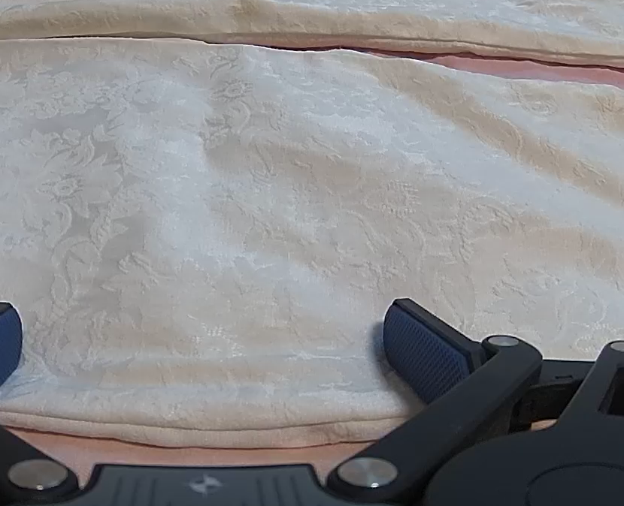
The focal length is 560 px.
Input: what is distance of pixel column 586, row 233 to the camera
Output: ~7.9in
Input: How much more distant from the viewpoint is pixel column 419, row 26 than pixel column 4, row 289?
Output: ~6.0in
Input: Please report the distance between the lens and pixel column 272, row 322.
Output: ~6.3in
